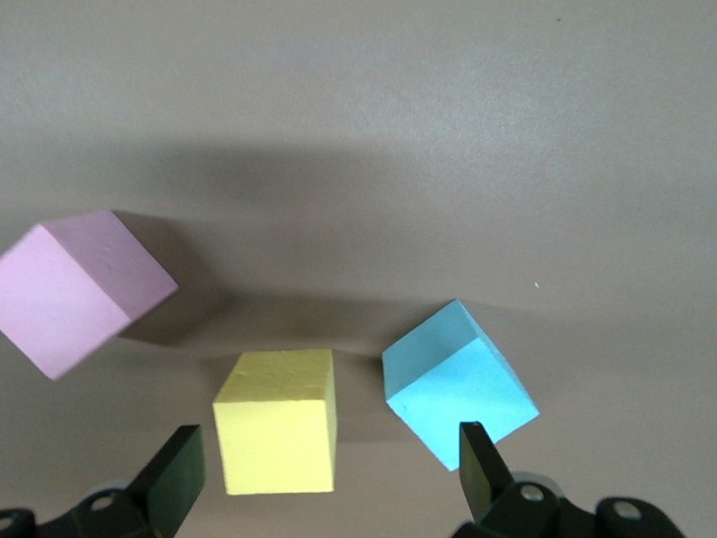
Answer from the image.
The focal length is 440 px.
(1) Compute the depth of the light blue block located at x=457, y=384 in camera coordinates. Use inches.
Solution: approx. 9.0 inches
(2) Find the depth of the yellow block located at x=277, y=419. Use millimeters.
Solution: approx. 232 millimeters
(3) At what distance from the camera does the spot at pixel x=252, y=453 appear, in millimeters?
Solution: approx. 237 millimeters
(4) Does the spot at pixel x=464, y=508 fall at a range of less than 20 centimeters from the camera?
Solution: no
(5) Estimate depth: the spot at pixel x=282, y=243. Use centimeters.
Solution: approx. 26.9 centimeters
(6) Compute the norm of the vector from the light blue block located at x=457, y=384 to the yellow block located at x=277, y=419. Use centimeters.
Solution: approx. 9.8 centimeters
